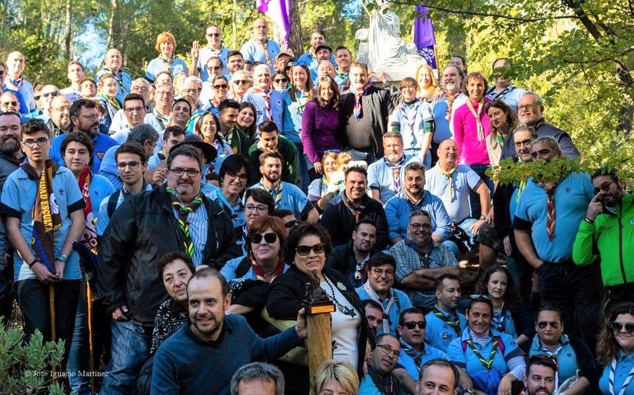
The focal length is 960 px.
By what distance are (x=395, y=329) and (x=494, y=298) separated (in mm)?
1063

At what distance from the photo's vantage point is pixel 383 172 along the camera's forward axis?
1140 centimetres

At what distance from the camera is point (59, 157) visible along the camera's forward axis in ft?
31.5

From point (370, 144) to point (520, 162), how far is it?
198 inches

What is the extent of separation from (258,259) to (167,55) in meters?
9.44

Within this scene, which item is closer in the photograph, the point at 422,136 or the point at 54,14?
the point at 422,136

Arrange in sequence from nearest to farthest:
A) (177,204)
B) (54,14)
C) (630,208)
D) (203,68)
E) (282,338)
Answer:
(282,338) → (177,204) → (630,208) → (203,68) → (54,14)

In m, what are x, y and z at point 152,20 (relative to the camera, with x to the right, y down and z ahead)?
(-5.15, -5.52, 30.12)

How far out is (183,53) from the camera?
30109 mm

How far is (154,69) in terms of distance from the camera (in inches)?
618

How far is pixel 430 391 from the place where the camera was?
6.32m

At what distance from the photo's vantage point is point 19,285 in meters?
7.82

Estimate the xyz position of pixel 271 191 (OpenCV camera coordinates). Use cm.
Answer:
(-46, -6, 971)

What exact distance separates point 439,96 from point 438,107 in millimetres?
229

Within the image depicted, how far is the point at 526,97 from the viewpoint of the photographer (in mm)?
10375

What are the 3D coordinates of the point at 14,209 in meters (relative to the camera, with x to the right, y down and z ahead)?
(-2.49, 0.10, 7.93)

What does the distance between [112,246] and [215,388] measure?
2.01 m

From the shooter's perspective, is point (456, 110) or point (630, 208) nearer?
point (630, 208)

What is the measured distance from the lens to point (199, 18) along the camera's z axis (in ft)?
100

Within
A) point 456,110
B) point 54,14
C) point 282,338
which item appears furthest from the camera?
point 54,14

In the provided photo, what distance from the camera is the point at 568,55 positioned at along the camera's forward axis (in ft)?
24.7

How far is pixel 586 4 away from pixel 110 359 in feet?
15.8

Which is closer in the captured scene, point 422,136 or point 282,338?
point 282,338
